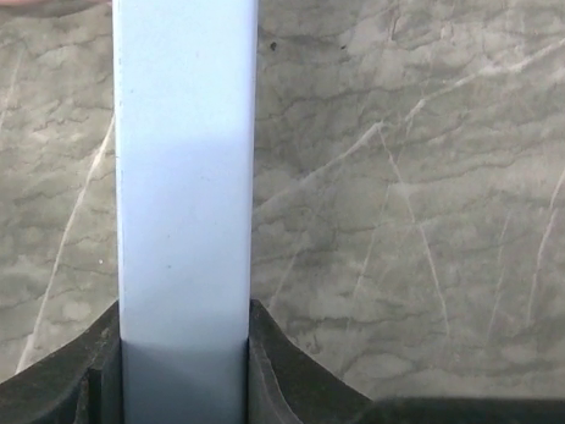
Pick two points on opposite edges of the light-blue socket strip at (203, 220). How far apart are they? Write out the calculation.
Actual size ~ 2.7 cm
Edges: (118, 218), (251, 222)
Apparent size = sqrt((251 - 118)**2 + (222 - 218)**2) = 133 px
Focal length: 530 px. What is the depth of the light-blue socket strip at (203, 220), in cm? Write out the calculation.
Distance = focal length * actual size / apparent size = 530 * 2.7 / 133 = 10.8 cm
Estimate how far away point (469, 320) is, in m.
0.162
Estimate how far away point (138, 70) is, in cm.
10.6
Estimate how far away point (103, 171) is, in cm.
18.4
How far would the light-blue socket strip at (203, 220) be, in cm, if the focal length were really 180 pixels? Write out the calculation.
Distance = focal length * actual size / apparent size = 180 * 2.7 / 133 = 3.7 cm
